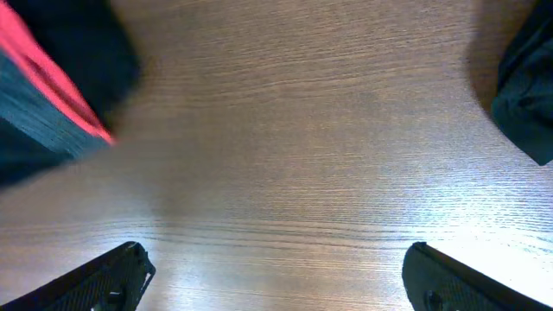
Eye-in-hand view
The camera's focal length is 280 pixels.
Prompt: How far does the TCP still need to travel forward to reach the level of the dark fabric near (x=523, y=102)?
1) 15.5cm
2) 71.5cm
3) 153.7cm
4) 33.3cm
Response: 1)

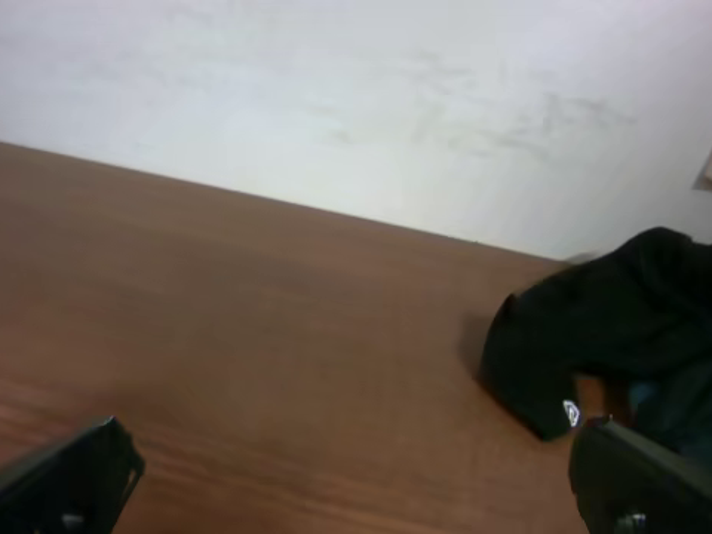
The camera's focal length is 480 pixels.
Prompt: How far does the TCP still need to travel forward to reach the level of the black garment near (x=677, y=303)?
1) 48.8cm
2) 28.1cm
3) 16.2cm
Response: 2)

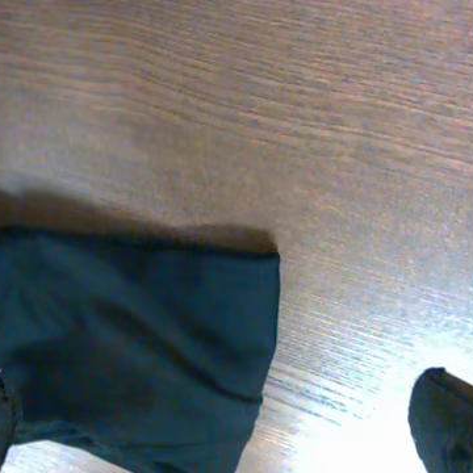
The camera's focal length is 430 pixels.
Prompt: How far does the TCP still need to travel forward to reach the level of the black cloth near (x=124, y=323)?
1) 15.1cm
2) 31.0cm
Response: 1)

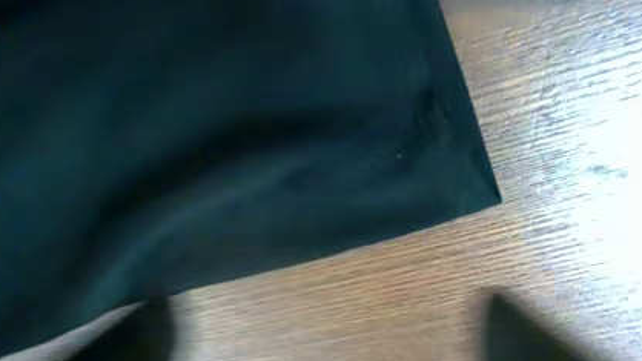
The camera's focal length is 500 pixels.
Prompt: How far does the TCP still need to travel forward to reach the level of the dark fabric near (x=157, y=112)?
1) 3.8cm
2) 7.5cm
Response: 2)

